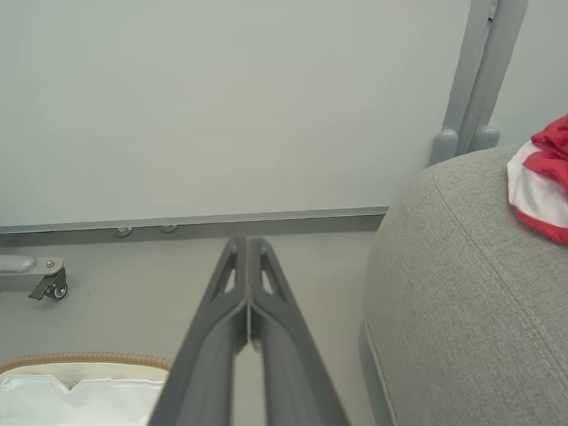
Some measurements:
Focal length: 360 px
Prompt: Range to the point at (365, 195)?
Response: Somewhere near 729 millimeters.

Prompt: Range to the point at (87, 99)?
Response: Somewhere near 572 millimeters.

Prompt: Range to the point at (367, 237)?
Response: Somewhere near 789 millimeters.

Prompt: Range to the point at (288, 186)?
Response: Somewhere near 706 millimeters.

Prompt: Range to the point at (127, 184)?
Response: Somewhere near 679 millimeters.

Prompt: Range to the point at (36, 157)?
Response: Somewhere near 629 millimeters.

